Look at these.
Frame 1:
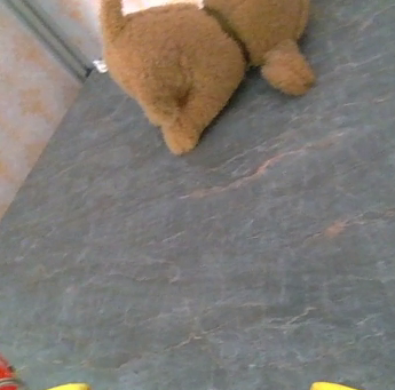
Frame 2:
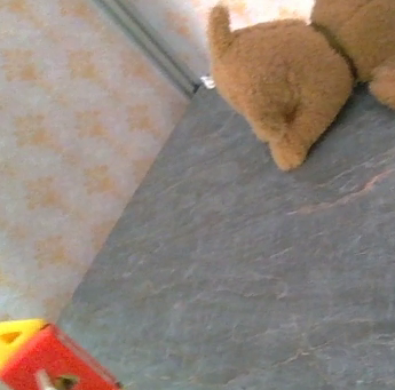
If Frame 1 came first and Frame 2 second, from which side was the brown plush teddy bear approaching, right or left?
Left.
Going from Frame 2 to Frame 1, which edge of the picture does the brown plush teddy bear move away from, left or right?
Right.
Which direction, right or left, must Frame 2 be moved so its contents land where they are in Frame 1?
Left.
